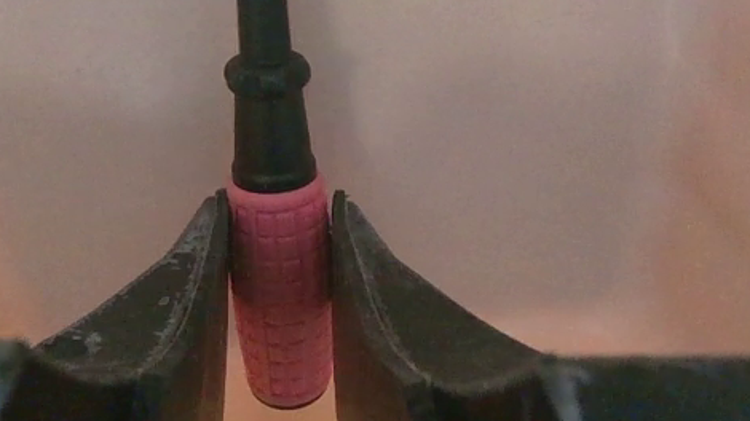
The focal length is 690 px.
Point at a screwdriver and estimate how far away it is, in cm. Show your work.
Location: (280, 284)
Edges: (226, 80), (308, 77)
Size in the image = √((308 - 226)² + (80 - 77)²) = 82 px
True size ≈ 1.5 cm
Distance from the camera = focal length × true size / size in the image = 690 × 1.5 / 82 = 12.6 cm
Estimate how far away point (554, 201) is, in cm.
16.9
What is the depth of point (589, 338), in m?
0.19
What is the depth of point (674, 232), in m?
0.17
